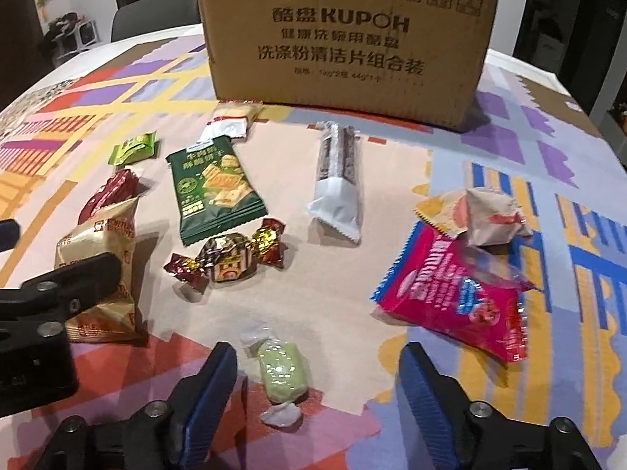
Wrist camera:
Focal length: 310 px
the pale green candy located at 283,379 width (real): 1.8 cm.
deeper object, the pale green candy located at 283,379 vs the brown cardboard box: The brown cardboard box.
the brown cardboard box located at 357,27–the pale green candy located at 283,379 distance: 23.3 cm.
